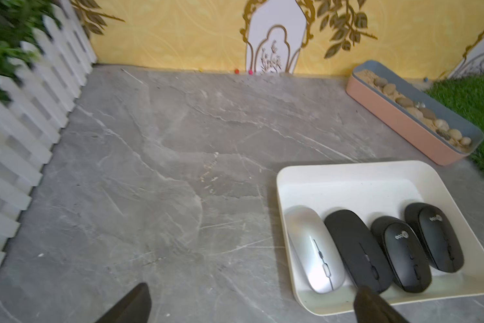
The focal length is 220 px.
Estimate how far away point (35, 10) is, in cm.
34.7
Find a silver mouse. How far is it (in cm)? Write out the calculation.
Location: (313, 245)
Edges: (297, 257), (332, 240)
Size in pixels = sqrt((332 - 297)**2 + (257 - 240)**2) = 39 px
Actual size ~ 5.5 cm
Distance = focal length * actual size / size in pixels = 220 * 5.5 / 39 = 31.0 cm
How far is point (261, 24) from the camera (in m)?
0.459
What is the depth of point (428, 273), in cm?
29.1
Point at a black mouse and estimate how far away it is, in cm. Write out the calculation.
Location: (365, 261)
Edges: (342, 260), (376, 241)
Size in pixels = sqrt((376 - 342)**2 + (260 - 241)**2) = 39 px
Actual size ~ 5.6 cm
Distance = focal length * actual size / size in pixels = 220 * 5.6 / 39 = 31.6 cm
